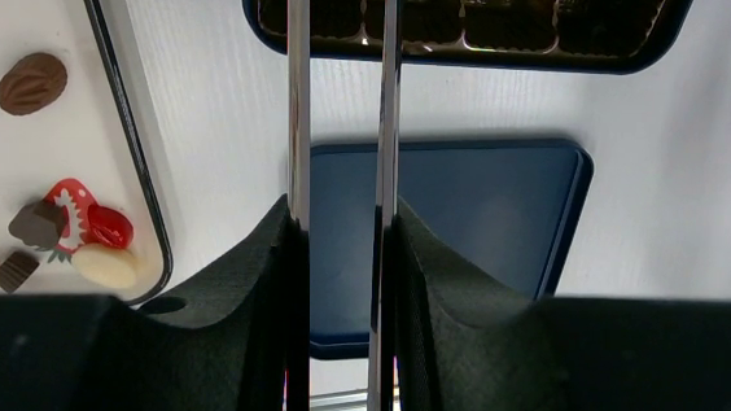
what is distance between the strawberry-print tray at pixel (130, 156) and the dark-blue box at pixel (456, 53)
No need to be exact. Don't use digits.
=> seven inches
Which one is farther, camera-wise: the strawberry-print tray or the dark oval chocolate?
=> the strawberry-print tray
